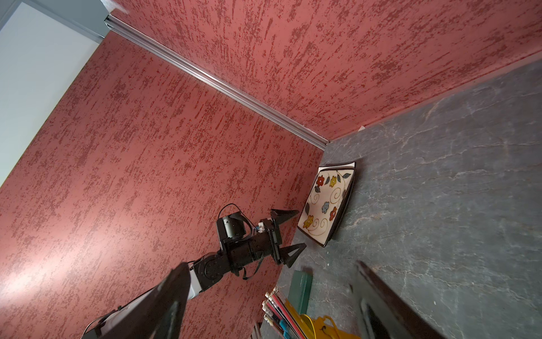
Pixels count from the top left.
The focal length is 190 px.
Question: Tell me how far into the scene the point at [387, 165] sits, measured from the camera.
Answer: around 44.8 cm

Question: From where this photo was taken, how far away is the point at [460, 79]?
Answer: around 36.7 cm

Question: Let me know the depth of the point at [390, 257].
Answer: around 34.7 cm

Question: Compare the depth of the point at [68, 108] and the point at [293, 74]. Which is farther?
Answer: the point at [68, 108]

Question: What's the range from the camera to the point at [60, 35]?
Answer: around 67.1 cm

